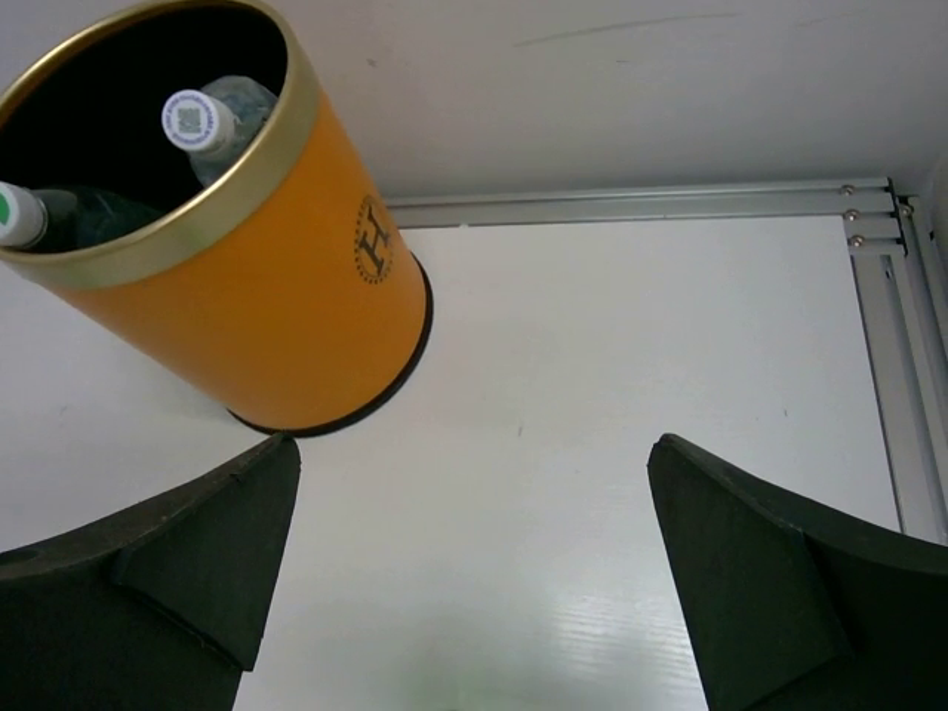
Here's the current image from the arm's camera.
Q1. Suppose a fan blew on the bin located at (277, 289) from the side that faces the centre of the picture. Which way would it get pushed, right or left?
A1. Left.

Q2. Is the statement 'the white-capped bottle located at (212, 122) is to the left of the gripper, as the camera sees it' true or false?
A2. True.

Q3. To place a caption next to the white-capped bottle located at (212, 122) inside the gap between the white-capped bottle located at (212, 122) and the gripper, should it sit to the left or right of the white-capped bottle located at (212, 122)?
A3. Right.

